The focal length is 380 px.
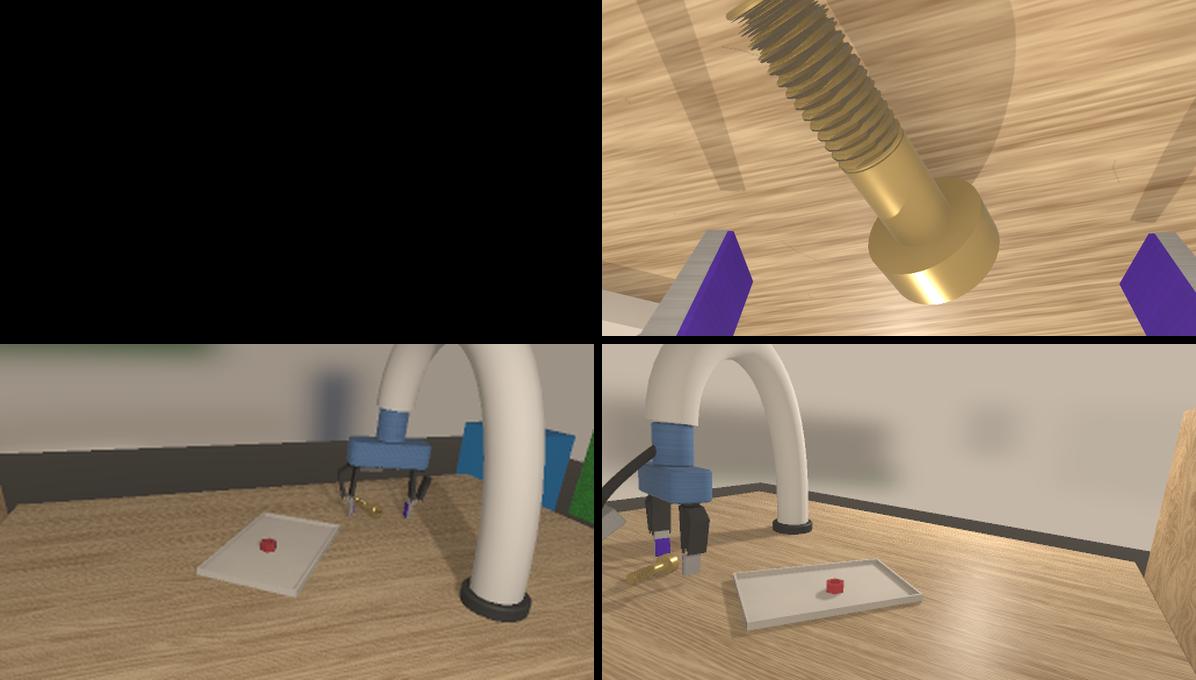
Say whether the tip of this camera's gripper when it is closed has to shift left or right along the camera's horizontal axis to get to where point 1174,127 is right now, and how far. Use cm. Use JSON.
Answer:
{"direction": "right", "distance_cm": 5.6}

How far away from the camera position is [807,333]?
6.03 inches

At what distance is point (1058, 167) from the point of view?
100 millimetres

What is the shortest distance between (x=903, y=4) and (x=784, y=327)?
0.427 feet

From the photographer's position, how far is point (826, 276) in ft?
0.430

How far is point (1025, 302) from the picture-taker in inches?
5.31

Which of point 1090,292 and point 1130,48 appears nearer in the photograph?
point 1130,48

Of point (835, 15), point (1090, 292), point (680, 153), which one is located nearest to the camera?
point (835, 15)

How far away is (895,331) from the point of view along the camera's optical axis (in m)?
0.149

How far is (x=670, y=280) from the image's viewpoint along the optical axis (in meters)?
0.137

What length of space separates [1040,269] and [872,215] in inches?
2.29

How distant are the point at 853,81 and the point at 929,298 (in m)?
0.051

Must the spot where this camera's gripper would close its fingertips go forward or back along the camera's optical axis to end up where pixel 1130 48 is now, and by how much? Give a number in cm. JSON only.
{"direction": "back", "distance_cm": 2.5}

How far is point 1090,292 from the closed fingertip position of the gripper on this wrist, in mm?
62

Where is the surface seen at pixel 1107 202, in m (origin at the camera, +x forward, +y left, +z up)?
(0.107, -0.058, -0.010)

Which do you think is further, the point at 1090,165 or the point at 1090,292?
the point at 1090,292

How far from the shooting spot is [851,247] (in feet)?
0.401

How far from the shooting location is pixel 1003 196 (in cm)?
10.7

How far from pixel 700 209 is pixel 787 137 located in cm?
4.1

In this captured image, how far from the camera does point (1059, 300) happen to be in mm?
134

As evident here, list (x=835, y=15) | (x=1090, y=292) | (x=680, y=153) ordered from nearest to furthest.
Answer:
(x=835, y=15), (x=680, y=153), (x=1090, y=292)

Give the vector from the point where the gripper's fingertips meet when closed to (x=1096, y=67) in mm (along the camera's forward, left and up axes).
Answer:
(-23, -33, 48)

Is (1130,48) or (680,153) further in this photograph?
(680,153)

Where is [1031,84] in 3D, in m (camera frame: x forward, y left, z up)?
(0.087, -0.030, 0.019)

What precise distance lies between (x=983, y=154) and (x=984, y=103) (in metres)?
0.014

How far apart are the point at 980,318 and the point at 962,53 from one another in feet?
0.333

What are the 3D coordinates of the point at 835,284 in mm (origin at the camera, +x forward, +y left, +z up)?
(134, 22, -41)
